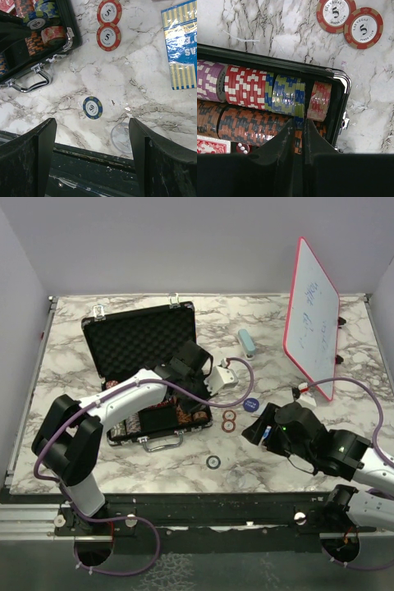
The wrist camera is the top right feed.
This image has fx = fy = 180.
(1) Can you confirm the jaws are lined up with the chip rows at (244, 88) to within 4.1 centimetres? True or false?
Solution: false
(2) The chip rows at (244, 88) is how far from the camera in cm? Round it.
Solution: 16 centimetres
